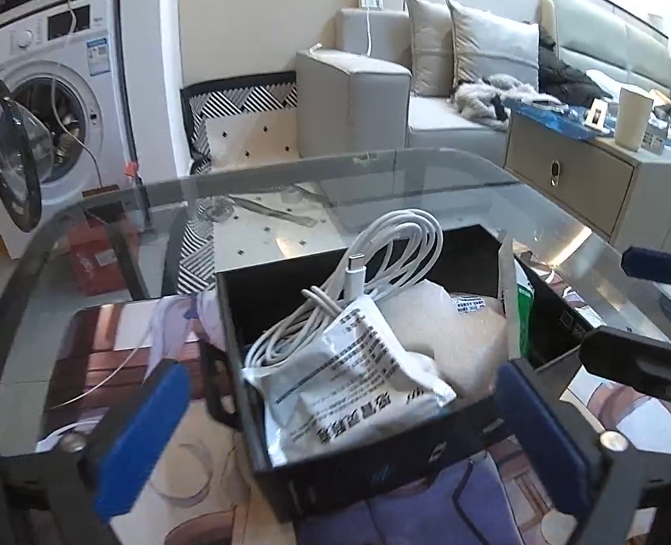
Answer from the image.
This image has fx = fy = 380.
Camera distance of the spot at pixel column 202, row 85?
1.408 m.
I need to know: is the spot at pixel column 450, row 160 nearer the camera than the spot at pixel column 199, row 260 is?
no
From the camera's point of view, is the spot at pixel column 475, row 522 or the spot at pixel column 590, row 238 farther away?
It's the spot at pixel column 590, row 238.
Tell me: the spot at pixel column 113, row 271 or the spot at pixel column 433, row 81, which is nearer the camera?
The spot at pixel column 113, row 271 is closer.
